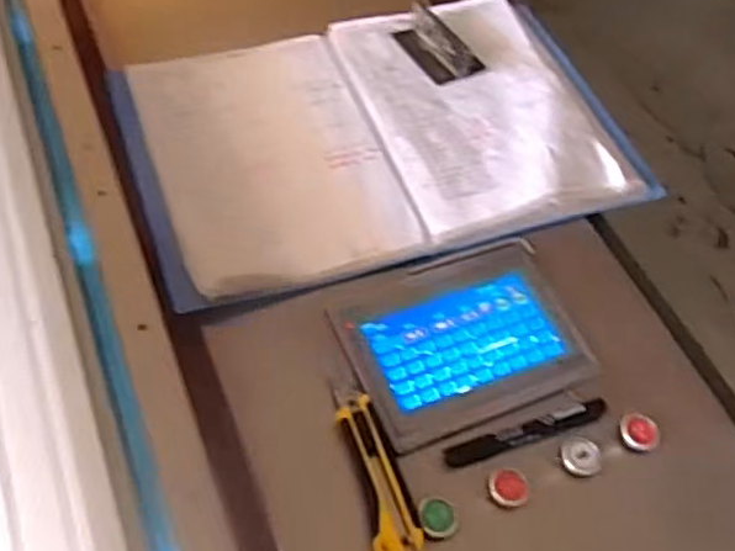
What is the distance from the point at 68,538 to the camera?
1.336 ft

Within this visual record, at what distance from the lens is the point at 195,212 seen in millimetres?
669

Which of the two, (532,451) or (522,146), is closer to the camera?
(532,451)

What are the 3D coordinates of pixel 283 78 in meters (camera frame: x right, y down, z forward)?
(-0.086, -0.201, 0.773)

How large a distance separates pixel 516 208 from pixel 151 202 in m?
0.331

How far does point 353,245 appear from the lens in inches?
26.17

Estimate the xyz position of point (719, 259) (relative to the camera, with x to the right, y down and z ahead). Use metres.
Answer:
(0.766, -0.035, 1.655)

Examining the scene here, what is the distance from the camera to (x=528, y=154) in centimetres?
73.2

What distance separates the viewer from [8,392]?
45.2 centimetres

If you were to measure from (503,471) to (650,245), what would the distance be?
1179 mm

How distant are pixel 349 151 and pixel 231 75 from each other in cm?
15.5

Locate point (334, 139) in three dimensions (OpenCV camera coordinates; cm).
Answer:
(-3.2, -13.1, 73.3)

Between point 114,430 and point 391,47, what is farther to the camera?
point 391,47

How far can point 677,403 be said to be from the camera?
61.6 centimetres

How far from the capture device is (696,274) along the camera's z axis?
161.6 cm

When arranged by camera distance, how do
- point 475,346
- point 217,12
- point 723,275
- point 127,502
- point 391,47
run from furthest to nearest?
point 723,275 > point 217,12 > point 391,47 > point 475,346 > point 127,502

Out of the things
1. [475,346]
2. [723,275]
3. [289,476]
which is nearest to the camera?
[289,476]

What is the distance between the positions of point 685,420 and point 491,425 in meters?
0.157

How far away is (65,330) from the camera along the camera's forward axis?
47.8cm

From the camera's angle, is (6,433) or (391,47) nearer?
(6,433)

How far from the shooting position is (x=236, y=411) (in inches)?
23.14

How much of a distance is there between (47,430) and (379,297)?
0.297m

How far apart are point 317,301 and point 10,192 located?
24.9 centimetres
